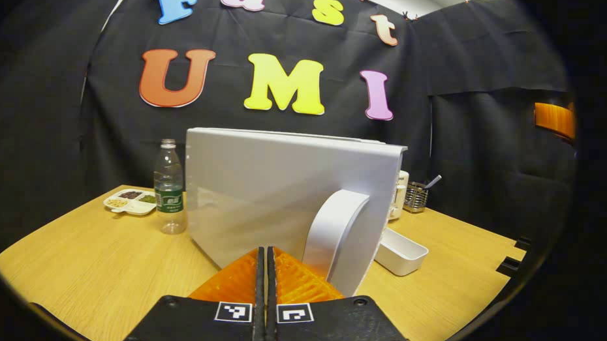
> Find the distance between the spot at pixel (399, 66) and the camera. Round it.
94 centimeters
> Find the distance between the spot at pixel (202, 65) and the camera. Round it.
64 centimeters
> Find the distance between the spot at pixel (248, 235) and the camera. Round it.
20 centimeters
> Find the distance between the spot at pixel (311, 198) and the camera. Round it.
16 centimeters
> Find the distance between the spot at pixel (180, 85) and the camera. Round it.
62 centimeters
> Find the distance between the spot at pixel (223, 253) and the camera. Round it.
25 centimeters
